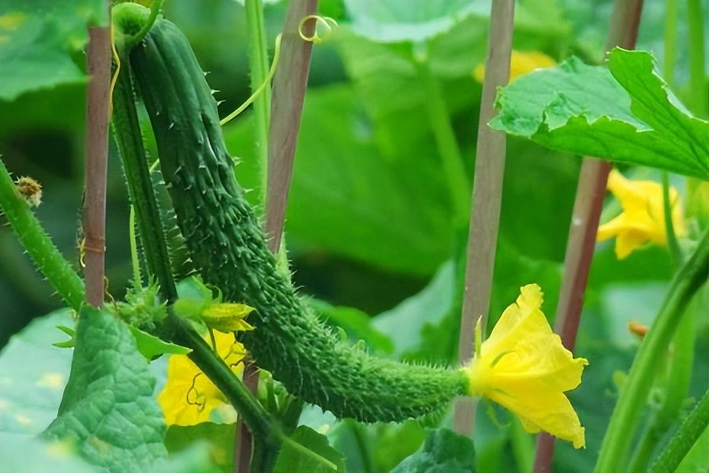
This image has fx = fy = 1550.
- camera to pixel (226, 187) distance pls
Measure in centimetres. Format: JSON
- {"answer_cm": 58.5}
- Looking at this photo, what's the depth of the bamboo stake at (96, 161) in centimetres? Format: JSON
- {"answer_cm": 55.1}
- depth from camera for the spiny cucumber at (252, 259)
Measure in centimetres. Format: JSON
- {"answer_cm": 59.1}
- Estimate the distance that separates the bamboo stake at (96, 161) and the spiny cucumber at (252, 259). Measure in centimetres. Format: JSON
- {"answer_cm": 7.6}
